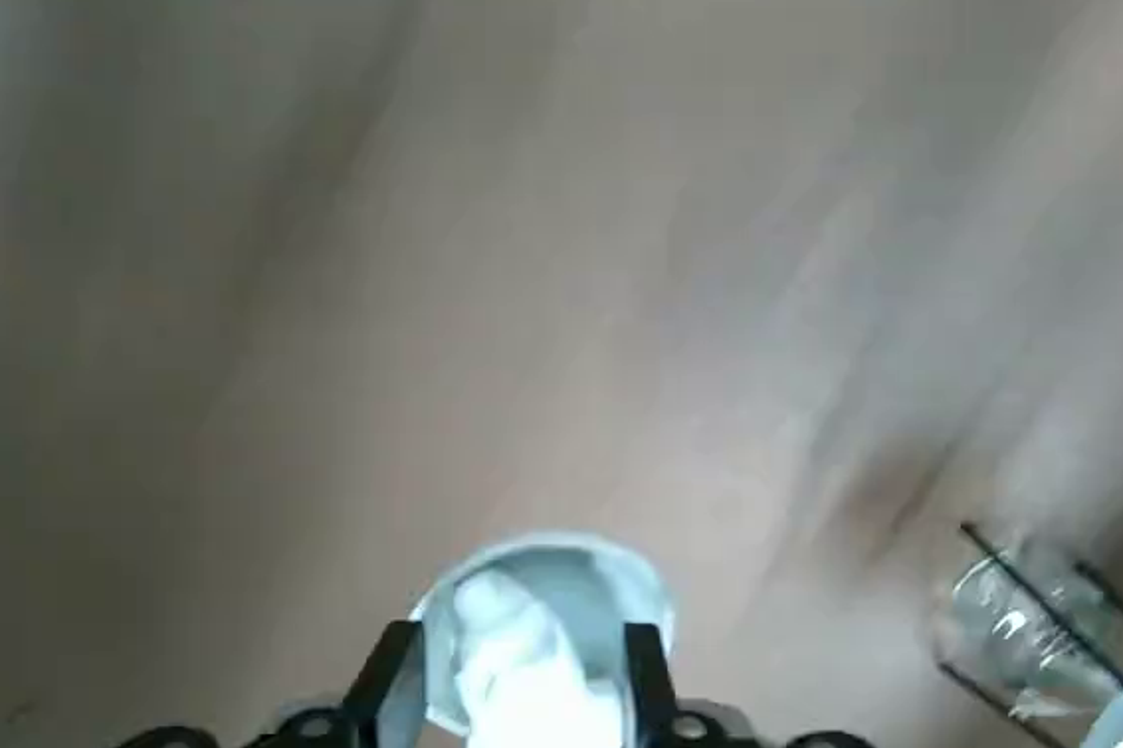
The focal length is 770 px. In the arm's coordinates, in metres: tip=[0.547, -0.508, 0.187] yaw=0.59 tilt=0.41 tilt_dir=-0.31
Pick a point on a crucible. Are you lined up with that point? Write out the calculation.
Crucible: pixel (605, 590)
Going straight down, the gripper lands at: (527, 661)
Gap right in the picture ≈ 0.018 m
Gap up in the picture ≈ 0.011 m
Picture right, in the arm's axes = (cos(yaw), sin(yaw)) = (cos(0.59), sin(0.59)) = (0.831, 0.556)
Picture up, in the arm's axes = (-sin(yaw), cos(yaw)) = (-0.556, 0.831)
Move = gap right * picture right + gap up * picture up = 0.018 * (0.831, 0.556) + 0.011 * (-0.556, 0.831) = (0.009, 0.019) m
Target = tip + move = (0.547, -0.508) + (0.009, 0.019) = (0.556, -0.489) m
Distance to move = sqrt(0.009^2 + 0.019^2) = 0.021 m
Lined up (within 0.02 m)? 0.021 >= 0.02, so no
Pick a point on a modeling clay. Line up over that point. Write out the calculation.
Modeling clay: pixel (525, 699)
Going straight down, the gripper lands at: (527, 661)
Gap right in the picture ≈ -0.004 m
Gap up in the picture ≈ 0.007 m, after correcting for the viewing angle (in raw pixels, the point is below the landing spot)
Picture right, in the arm's axes = (cos(yaw), sin(yaw)) = (cos(0.59), sin(0.59)) = (0.831, 0.556)
Picture up, in the arm's axes = (-sin(yaw), cos(yaw)) = (-0.556, 0.831)
Move = gap right * picture right + gap up * picture up = -0.004 * (0.831, 0.556) + 0.007 * (-0.556, 0.831) = (-0.007, 0.004) m
Target = tip + move = (0.547, -0.508) + (-0.007, 0.004) = (0.540, -0.504) m
Distance to move = sqrt((-0.007)^2 + 0.004^2) = 0.008 m
Lined up before moving (within 0.02 m)? 0.008 < 0.02, so yes
